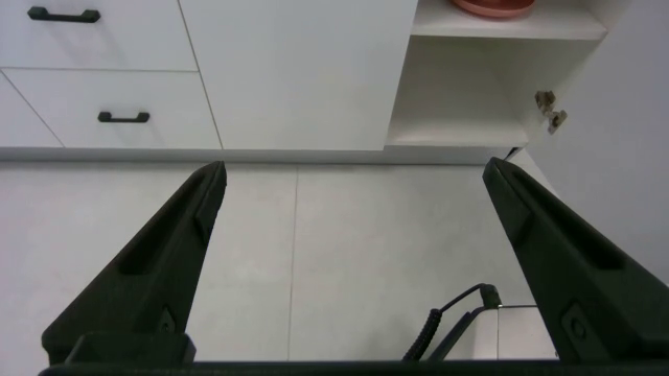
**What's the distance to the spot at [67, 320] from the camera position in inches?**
It's 2.6 inches away.

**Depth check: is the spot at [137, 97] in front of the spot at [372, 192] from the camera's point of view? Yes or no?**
Yes.

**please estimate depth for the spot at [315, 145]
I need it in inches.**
It's roughly 29.3 inches from the lens.

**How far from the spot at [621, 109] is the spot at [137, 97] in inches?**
roughly 33.8 inches

